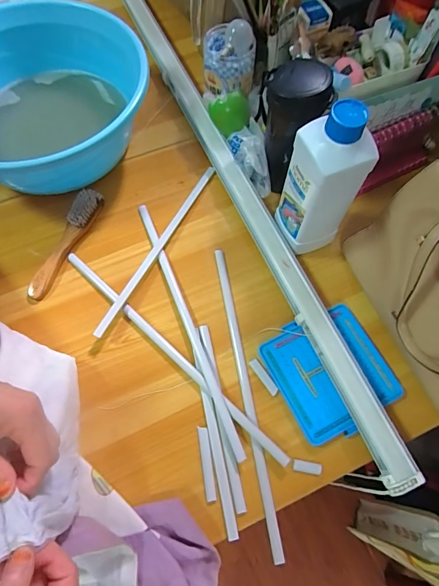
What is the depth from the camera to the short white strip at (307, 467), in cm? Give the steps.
Edge pixels: (292, 464), (322, 470)
Physical size across the view ≈ 3.9 cm
Size in the image = √((322 − 292)² + (470 − 464)²) = 31 px
Focal length ≈ 380 px
Distance from the camera = focal length × physical size / size in the image = 380 × 3.9 / 31 = 47.8 cm
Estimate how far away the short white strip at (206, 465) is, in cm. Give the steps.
Edge pixels: (201, 427), (212, 502)
Physical size across the view ≈ 9.8 cm
Size in the image = √((212 − 201)² + (502 − 427)²) = 76 px
Distance from the camera = focal length × physical size / size in the image = 380 × 9.8 / 76 = 49.0 cm
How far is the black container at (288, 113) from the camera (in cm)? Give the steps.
Edge pixels: (285, 62), (280, 193)
Physical size across the view ≈ 19.4 cm
Size in the image = √((285 − 280)² + (193 − 62)²) = 131 px
Distance from the camera = focal length × physical size / size in the image = 380 × 19.4 / 131 = 56.3 cm
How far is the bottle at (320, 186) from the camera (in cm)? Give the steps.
Edge pixels: (363, 102), (285, 239)
Physical size across the view ≈ 21.2 cm
Size in the image = √((363 − 285)² + (239 − 102)²) = 158 px
Distance from the camera = focal length × physical size / size in the image = 380 × 21.2 / 158 = 51.0 cm
